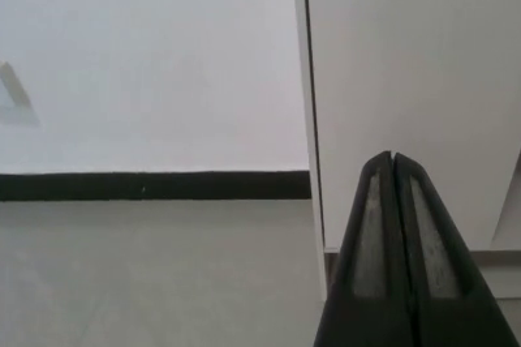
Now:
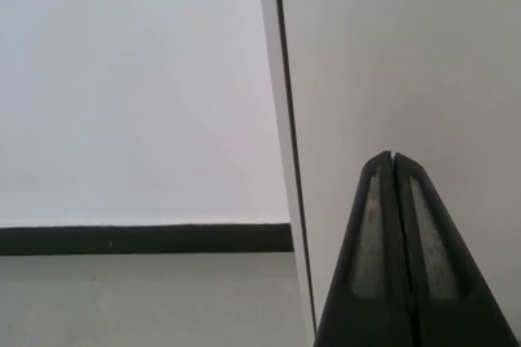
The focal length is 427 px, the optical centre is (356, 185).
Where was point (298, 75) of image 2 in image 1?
[320, 1]
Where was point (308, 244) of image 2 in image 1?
[322, 146]
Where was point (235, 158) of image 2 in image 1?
[255, 109]
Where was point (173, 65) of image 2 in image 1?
[207, 25]
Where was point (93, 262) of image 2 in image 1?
[128, 206]
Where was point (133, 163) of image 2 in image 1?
[168, 113]
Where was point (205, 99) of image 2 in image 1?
[232, 55]
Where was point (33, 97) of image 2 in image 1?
[87, 52]
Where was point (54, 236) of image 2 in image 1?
[95, 182]
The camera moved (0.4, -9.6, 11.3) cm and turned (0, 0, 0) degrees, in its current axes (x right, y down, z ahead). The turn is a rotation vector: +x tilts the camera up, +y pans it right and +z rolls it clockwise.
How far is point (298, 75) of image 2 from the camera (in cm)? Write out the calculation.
Same point in image 1: (320, 1)
Lens distortion: small
Without the rotation = (320, 1) rotated by (0, 0, 0) degrees = (320, 1)
Shift in y = 1 − 75 = -74 px
Pixels from centre = 1 − 185 = -184 px
Depth = (focal length × move down − pixels from centre × move ahead) / shift = (427 × (-9.6) − (-184) × 11.3) / (-74) = (-4099.2 − (-2079.2)) / (-74) = -2020 / (-74) = 27.3 cm
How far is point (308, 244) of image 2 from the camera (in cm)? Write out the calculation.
Same point in image 1: (322, 146)
Lens distortion: small
Without the rotation = (322, 146) rotated by (0, 0, 0) degrees = (322, 146)
Shift in y = 146 − 244 = -98 px
Pixels from centre = 146 − 185 = -39 px
Depth = (focal length × move down − pixels from centre × move ahead) / shift = (427 × (-9.6) − (-39) × 11.3) / (-98) = (-4099.2 − (-440.7)) / (-98) = -3658.5 / (-98) = 37.3 cm
